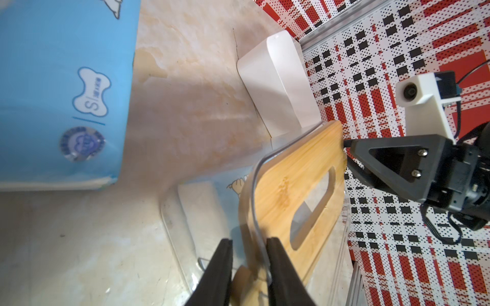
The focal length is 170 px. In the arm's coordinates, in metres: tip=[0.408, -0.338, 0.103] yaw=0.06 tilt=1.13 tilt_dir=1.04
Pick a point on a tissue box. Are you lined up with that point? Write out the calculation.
Tissue box: at (69, 42)
Going straight down, the gripper lands at: (169, 240)
Gap right in the picture ≈ -0.092 m
Gap up in the picture ≈ 0.086 m
Picture right, in the arm's axes = (cos(yaw), sin(yaw)) = (cos(0.06), sin(0.06)) = (0.998, 0.060)
Picture up, in the arm's axes = (-sin(yaw), cos(yaw)) = (-0.060, 0.998)
Move = gap right × picture right + gap up × picture up = -0.092 × (0.998, 0.060) + 0.086 × (-0.060, 0.998) = (-0.097, 0.080) m
Goal = tip + move = (0.408, -0.338) + (-0.097, 0.080) = (0.311, -0.258) m
Distance to move = √((-0.097)² + 0.080²) = 0.126 m
Lined up (within 0.02 m)? 0.126 ≥ 0.02, so no
